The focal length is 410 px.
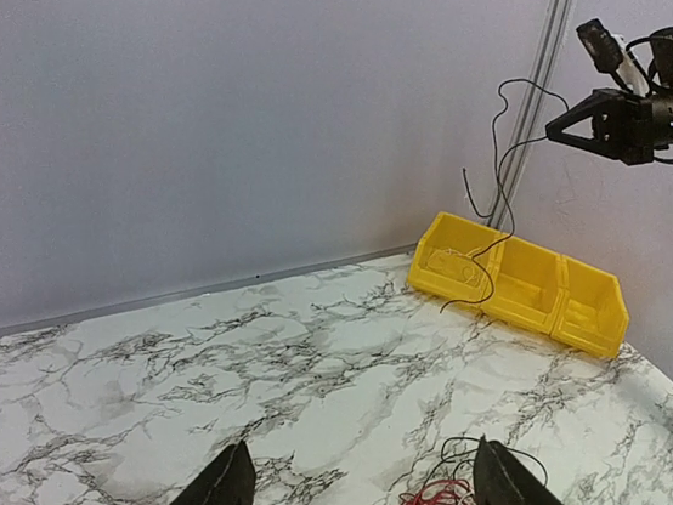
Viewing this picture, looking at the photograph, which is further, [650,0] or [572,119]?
[650,0]

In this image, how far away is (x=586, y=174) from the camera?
0.679 metres

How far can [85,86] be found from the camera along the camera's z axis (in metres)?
0.375

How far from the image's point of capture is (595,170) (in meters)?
0.659

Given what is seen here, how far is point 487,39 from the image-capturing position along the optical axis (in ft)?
2.001

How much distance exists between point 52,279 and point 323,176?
41.9 centimetres

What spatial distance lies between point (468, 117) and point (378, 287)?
0.348m

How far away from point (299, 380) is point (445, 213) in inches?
16.22

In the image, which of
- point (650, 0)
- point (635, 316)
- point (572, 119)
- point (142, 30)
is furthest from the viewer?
point (635, 316)

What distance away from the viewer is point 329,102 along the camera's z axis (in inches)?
21.41

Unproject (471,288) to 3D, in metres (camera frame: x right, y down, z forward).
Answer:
(0.204, 0.054, 0.594)

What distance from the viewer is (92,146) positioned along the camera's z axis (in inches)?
16.30

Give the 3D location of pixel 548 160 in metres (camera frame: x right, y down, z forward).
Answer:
(0.432, -0.189, 0.749)

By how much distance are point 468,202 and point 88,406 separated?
75.8cm

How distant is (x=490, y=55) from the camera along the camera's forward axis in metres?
0.633

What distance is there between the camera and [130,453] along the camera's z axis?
34.8 cm

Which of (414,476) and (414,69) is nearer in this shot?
(414,476)

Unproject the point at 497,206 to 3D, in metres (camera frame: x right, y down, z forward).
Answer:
(0.357, -0.102, 0.861)

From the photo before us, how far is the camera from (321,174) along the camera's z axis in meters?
0.603

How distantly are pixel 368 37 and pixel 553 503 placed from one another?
0.571m

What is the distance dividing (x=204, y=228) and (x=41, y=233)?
22.6cm

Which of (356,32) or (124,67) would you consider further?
(356,32)

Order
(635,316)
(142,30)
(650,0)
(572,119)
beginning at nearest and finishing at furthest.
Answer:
(572,119)
(142,30)
(650,0)
(635,316)
